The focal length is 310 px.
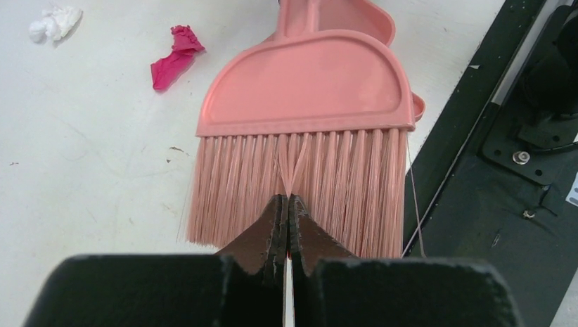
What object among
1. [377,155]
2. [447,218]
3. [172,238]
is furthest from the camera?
[172,238]

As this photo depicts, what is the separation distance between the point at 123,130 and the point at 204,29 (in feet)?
0.528

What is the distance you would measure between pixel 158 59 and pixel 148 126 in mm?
90

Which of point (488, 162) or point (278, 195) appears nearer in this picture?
point (278, 195)

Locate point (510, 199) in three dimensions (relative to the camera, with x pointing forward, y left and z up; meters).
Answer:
(0.290, -0.215, -0.035)

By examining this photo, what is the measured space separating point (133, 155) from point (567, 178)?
455mm

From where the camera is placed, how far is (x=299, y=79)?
0.484 ft

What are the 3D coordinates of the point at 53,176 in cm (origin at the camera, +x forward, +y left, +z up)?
(37.1, 28.2, -1.5)

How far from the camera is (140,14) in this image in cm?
41.3

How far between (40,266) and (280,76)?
37.1 cm

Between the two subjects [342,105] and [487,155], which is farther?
[487,155]

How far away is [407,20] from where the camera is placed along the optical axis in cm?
35.2

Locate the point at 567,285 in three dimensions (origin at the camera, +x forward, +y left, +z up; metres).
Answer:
(0.265, -0.248, -0.109)

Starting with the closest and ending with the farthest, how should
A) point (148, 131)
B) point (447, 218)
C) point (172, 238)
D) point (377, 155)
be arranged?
point (377, 155) → point (447, 218) → point (172, 238) → point (148, 131)

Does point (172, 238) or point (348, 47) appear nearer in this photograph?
point (348, 47)

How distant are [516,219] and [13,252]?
539mm

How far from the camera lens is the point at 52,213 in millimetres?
359

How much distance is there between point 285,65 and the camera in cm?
15.1

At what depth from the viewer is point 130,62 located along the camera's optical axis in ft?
1.298

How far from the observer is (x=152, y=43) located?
15.69 inches

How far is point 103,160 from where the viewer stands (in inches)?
14.43

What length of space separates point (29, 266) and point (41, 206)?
68mm

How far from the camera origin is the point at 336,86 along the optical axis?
0.461ft
